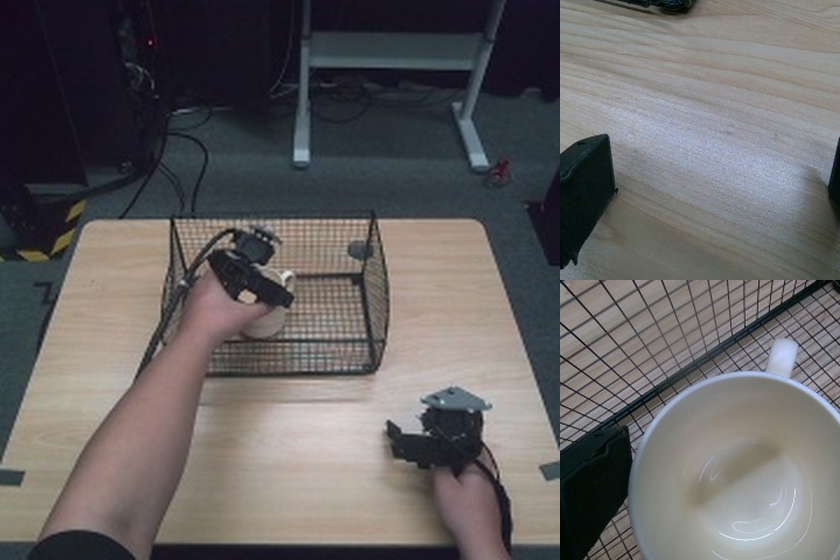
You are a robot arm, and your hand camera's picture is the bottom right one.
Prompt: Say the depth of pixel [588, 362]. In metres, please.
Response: roughly 0.229 m

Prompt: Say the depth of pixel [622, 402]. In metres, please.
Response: roughly 0.211 m

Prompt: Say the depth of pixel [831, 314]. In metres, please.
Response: roughly 0.201 m

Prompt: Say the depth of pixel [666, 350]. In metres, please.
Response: roughly 0.217 m

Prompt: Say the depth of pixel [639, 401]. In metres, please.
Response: roughly 0.205 m

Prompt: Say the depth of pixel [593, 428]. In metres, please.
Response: roughly 0.209 m

